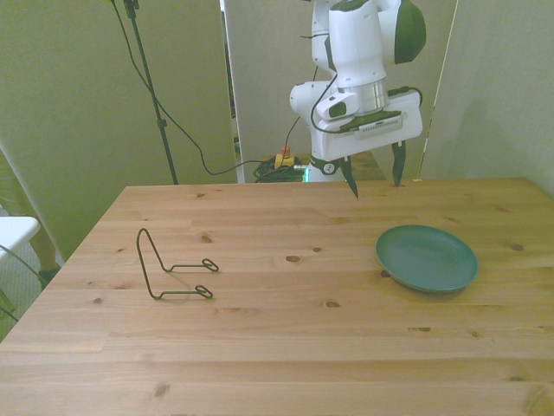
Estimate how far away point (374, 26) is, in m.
0.540
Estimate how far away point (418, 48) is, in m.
0.618
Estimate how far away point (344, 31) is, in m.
0.544
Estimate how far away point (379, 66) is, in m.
0.572
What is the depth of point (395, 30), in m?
0.601
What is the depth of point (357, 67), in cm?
56.4
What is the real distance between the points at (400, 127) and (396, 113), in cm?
2.9
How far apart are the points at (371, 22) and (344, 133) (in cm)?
18.6
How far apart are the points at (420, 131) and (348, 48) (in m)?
0.213
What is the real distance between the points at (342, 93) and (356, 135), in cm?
8.3
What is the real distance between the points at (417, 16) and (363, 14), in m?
0.134
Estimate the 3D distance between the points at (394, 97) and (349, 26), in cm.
15.9
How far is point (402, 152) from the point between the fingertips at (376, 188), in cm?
8.8
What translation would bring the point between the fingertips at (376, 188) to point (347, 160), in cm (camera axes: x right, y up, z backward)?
-7.1, 5.2, 4.4
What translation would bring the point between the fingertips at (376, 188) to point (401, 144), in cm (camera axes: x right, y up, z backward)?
3.2, 8.3, 5.1
